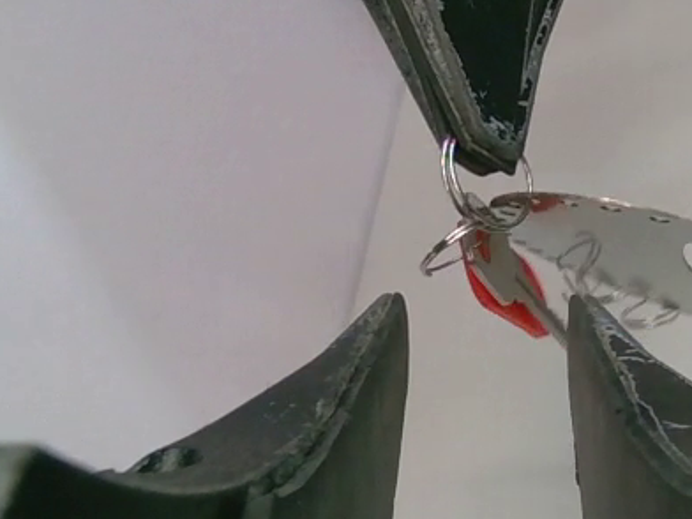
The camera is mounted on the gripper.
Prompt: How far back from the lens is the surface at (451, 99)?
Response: Roughly 14.5 cm

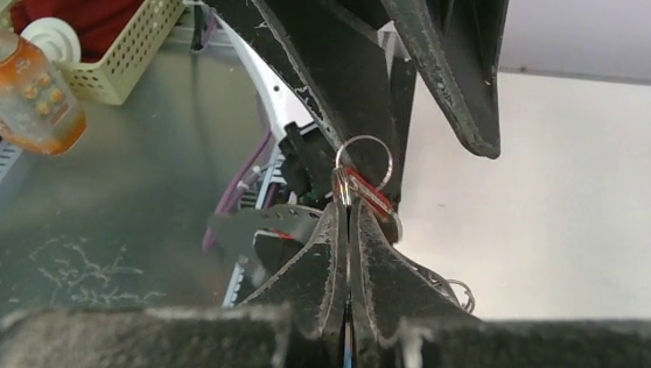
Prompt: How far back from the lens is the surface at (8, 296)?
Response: Roughly 56.2 cm

